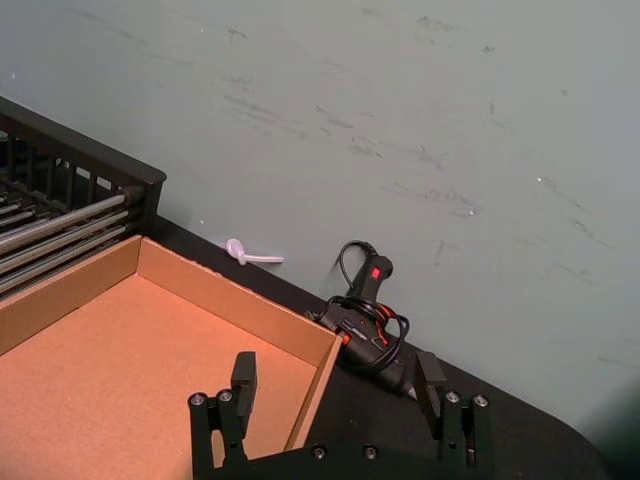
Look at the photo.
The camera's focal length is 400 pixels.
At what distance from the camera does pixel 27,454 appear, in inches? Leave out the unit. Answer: 8.3
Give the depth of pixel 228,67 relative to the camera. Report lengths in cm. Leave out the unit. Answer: 39.1
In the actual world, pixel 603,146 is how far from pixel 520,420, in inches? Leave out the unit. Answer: 10.3
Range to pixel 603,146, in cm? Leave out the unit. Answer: 32.2
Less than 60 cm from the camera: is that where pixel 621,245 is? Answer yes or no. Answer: yes
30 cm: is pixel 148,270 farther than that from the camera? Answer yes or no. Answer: yes
